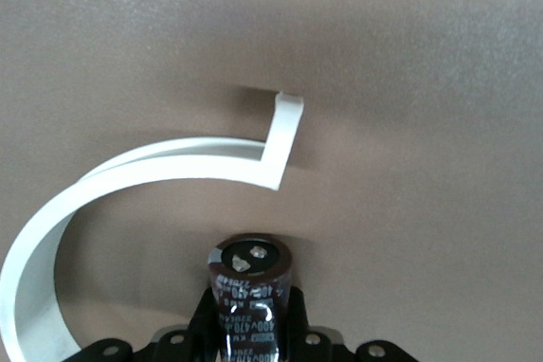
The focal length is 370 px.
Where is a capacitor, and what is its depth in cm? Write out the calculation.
Location: (250, 265)
Endpoints: (219, 318), (284, 318)
Span in the image = 284 − 219 = 65 px
Real span ≈ 2.3 cm
Distance = focal length × real span / span in the image = 370 × 2.3 / 65 = 13.1 cm
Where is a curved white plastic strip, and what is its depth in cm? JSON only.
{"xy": [36, 334], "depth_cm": 14.8}
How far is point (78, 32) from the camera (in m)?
0.12
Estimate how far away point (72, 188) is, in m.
0.11
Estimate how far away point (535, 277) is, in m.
0.15
